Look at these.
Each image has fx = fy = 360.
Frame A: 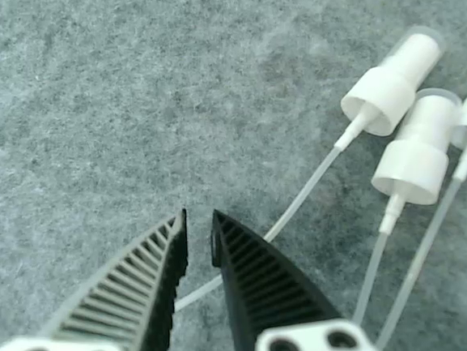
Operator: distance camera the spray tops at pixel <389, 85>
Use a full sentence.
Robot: The distance between the camera and the spray tops at pixel <389, 85> comes out to 13.2 centimetres.
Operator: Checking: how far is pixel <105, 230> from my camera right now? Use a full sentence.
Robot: From the look of it, pixel <105, 230> is 14.6 centimetres from the camera.
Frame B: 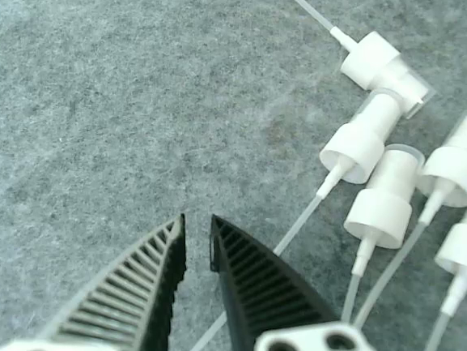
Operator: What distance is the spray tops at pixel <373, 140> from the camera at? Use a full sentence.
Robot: Seen from the camera, the spray tops at pixel <373, 140> lie at a depth of 15.0 centimetres.
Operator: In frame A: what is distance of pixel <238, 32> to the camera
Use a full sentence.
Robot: From the look of it, pixel <238, 32> is 16.0 centimetres from the camera.
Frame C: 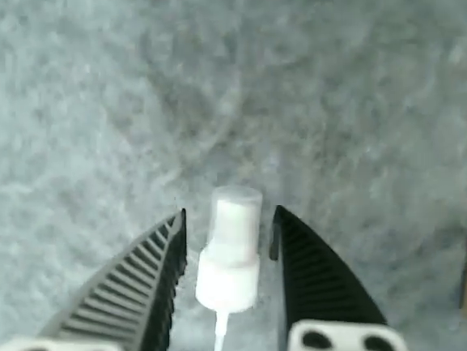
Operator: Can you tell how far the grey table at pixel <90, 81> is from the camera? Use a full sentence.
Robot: Along the camera's viewing axis, the grey table at pixel <90, 81> is 12.1 centimetres out.
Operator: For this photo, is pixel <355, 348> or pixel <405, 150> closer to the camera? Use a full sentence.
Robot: Comparing pixel <355, 348> and pixel <405, 150>, the smaller distance from the camera belongs to pixel <355, 348>.
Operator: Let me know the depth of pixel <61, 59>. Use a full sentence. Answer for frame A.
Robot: Along the camera's viewing axis, pixel <61, 59> is 16.2 centimetres out.
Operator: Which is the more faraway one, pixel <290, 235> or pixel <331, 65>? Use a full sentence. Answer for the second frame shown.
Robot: Of the pair pixel <290, 235> and pixel <331, 65>, the one farther out is pixel <331, 65>.
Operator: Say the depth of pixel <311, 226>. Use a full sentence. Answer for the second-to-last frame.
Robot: The camera is separated from pixel <311, 226> by 15.7 centimetres.
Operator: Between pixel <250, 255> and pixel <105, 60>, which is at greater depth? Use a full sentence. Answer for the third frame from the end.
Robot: Between pixel <105, 60> and pixel <250, 255>, the one that lies farther from the camera is pixel <105, 60>.
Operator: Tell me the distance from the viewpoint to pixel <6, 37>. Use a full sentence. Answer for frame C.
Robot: The distance between the camera and pixel <6, 37> comes out to 11.7 centimetres.
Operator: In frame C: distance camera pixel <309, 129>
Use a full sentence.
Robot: The z-distance from the camera to pixel <309, 129> is 12.6 centimetres.
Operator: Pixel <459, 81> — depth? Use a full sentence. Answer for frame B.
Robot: The camera sees pixel <459, 81> at a depth of 17.4 centimetres.
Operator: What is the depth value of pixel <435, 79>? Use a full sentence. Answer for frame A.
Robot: The image puts pixel <435, 79> at a depth of 15.2 centimetres.
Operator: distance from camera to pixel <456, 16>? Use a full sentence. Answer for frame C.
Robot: Pixel <456, 16> sits 11.4 centimetres from the camera.
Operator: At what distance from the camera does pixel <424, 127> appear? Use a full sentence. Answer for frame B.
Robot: The camera depth at pixel <424, 127> is 16.8 centimetres.
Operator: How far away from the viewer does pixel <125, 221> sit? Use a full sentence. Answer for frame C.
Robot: The estimated depth of pixel <125, 221> from the camera is 13.8 centimetres.
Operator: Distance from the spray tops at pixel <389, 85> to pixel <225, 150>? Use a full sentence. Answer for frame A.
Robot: A string stretched from pixel <225, 150> to the spray tops at pixel <389, 85> would measure 6.5 centimetres.
